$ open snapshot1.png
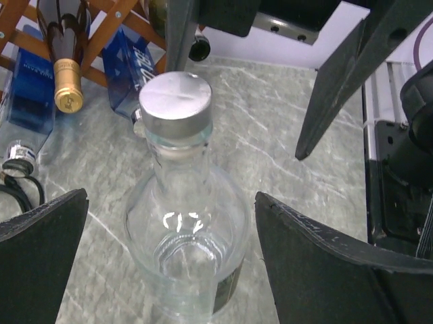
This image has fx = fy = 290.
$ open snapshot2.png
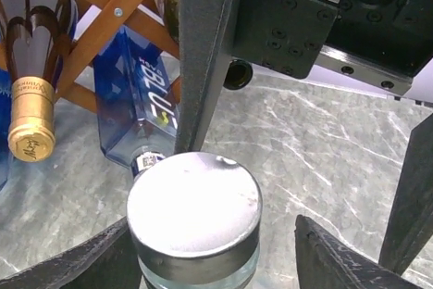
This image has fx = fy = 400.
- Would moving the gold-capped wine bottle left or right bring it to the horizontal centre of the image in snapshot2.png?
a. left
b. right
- b.
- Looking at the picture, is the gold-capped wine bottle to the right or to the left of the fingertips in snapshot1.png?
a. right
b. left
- b.
